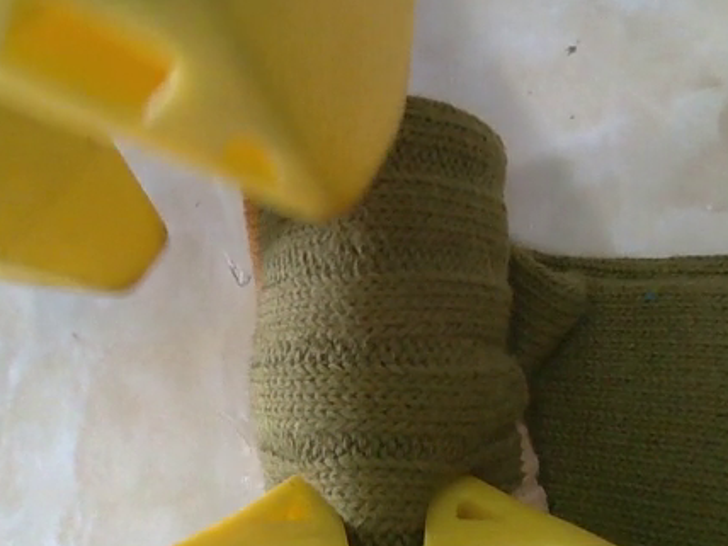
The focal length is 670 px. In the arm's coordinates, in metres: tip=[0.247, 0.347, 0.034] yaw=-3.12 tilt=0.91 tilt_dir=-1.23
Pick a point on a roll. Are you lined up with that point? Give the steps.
Roll: at (386, 344)
Where the gripper would land if lowered vertically: (417, 523)
Gap right in the picture ≈ 0.009 m (measured in the arm's xy plane; from this camera angle, the point appears left of the landing spot)
Gap up in the picture ≈ 0.020 m
Picture right, in the arm's axes = (cos(yaw), sin(yaw)) = (cos(-3.12), sin(-3.12)) = (-1.000, -0.022)
Picture up, in the arm's axes = (-sin(yaw), cos(yaw)) = (0.022, -1.000)
Move = gap right × picture right + gap up × picture up = 0.009 × (-1.000, -0.022) + 0.020 × (0.022, -1.000) = (-0.009, -0.020) m
Target = tip + move = (0.247, 0.347) + (-0.009, -0.020) = (0.238, 0.327) m
Length of the move = √((-0.009)² + (-0.020)²) = 0.022 m
Lined up (within 0.02 m)? 0.022 ≥ 0.02, so no
